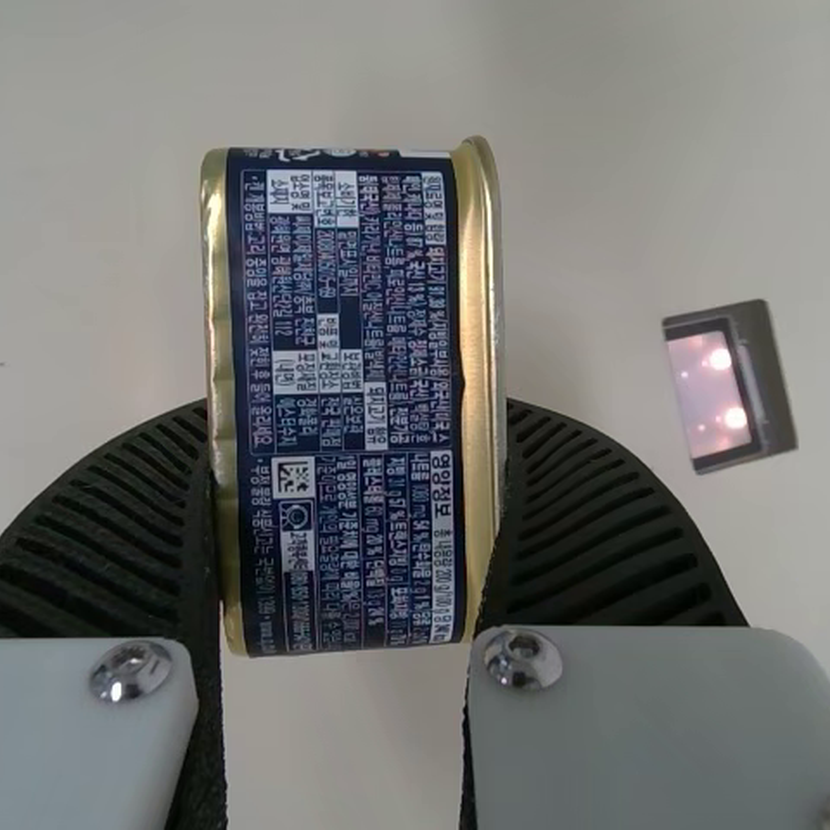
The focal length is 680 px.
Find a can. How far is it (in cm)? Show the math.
Position in the image: (355, 324)
Opposite edges: (347, 150), (366, 648)
Span in the image = sqrt((366 - 347)^2 + (648 - 150)^2) = 498 px
True span: about 7.7 cm
Depth = focal length * true span / span in the image = 680 * 7.7 / 498 = 10.5 cm
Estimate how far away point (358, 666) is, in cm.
21.7
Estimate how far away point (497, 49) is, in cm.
24.4
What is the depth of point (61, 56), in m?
0.20
